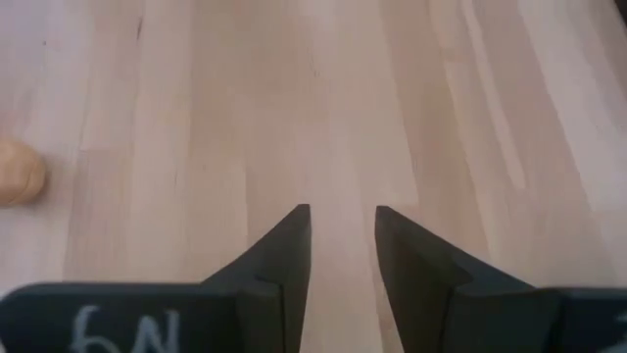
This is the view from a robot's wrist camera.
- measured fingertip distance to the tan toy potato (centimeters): 26.2
